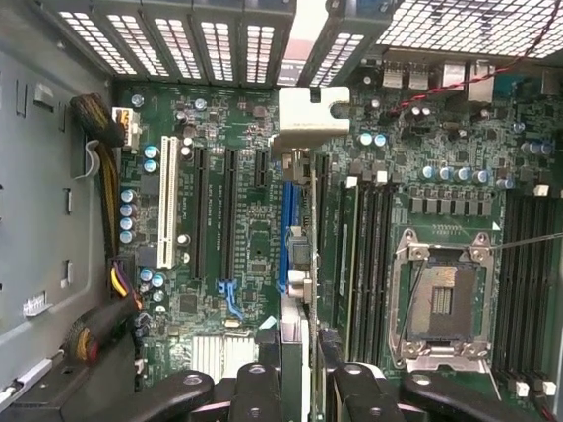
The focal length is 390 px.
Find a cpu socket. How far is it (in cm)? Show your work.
Position in the image: (442, 301)
Edges: (389, 299), (492, 303)
Size in pixels = √((492 - 389)² + (303 - 299)²) = 103 px
Physical size ≈ 7.8 cm
Depth = focal length · physical size / size in pixels = 390 · 7.8 / 103 = 29.5 cm
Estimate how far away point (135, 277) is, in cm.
25.7
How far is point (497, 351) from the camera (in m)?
0.28
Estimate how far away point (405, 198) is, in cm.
27.5
